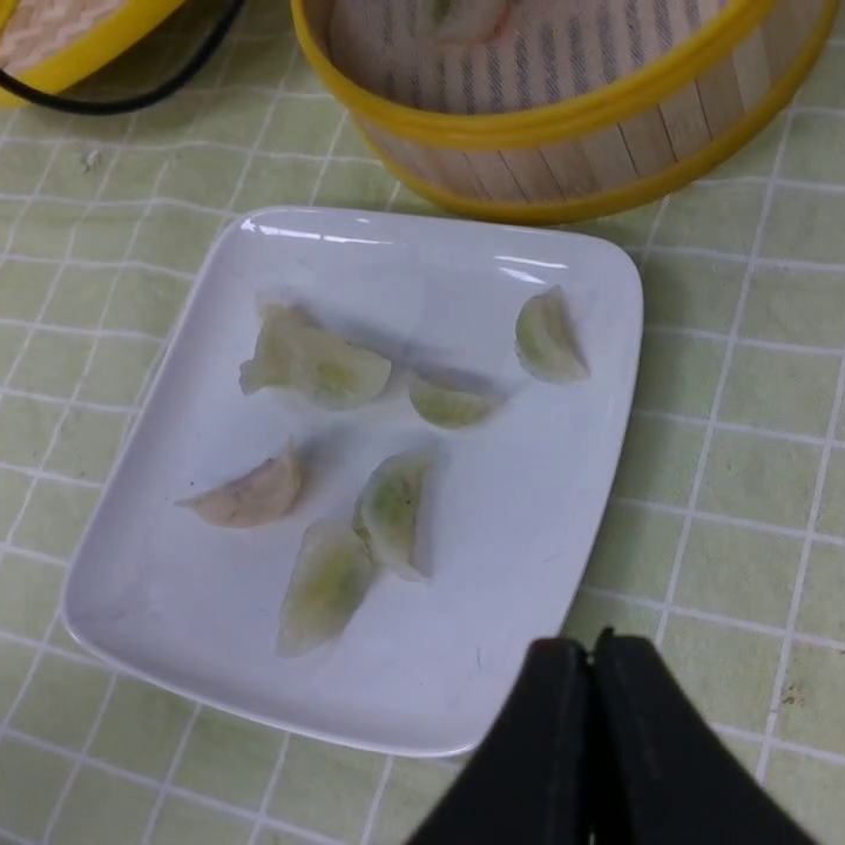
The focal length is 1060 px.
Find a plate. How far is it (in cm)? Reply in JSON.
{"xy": [169, 575], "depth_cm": 48.6}
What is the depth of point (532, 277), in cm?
48.1
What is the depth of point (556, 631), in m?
0.402
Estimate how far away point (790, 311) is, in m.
0.442
